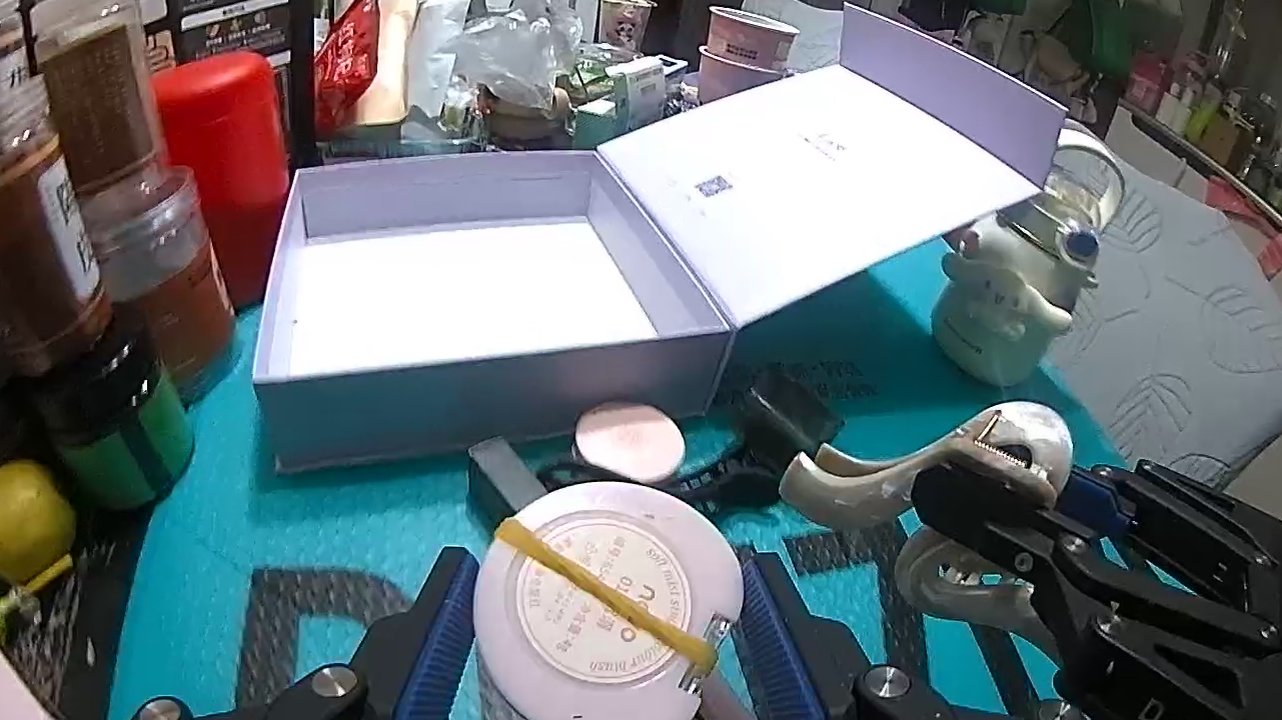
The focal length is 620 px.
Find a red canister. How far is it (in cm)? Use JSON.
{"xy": [219, 107], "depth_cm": 26.3}
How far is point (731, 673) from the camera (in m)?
0.222
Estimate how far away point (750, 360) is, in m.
0.369
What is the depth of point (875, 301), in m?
0.448
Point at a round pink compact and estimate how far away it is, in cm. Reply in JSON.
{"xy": [631, 441], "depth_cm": 27.9}
